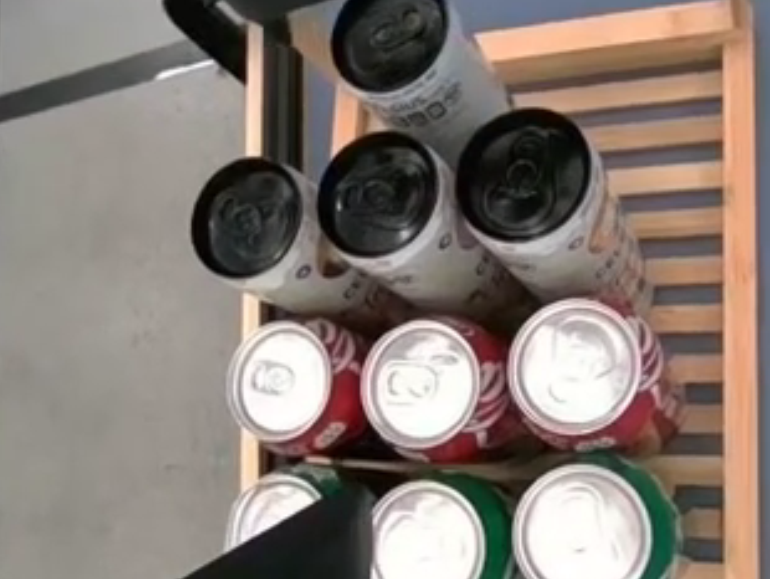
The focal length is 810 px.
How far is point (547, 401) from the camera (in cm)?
31.7
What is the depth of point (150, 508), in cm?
135.8
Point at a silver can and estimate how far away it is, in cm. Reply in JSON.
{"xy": [393, 224], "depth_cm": 32.0}
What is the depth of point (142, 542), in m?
1.352
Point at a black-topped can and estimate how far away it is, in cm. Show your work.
Position in the image: (411, 63)
Opposite edges: (365, 104), (469, 35)
Size in the image = √((469 - 365)² + (104 - 35)²) = 125 px
Actual size ≈ 5.0 cm
Distance from the camera = focal length × actual size / size in the image = 810 × 5.0 / 125 = 32.4 cm
